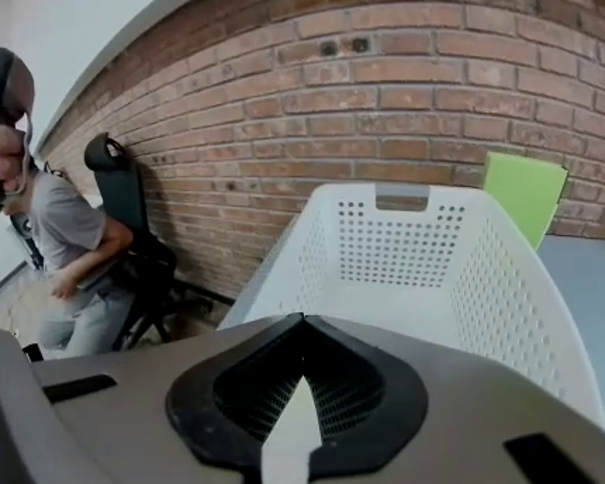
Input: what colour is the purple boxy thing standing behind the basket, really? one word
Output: Green
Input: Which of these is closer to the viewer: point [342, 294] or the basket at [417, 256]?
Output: The basket at [417, 256].
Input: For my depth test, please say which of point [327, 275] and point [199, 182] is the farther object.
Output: Point [199, 182].
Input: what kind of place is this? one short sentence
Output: It's an indoor room with a brick wall.
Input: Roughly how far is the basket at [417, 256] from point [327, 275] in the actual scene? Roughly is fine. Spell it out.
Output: Sixteen centimetres.
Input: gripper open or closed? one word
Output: Closed
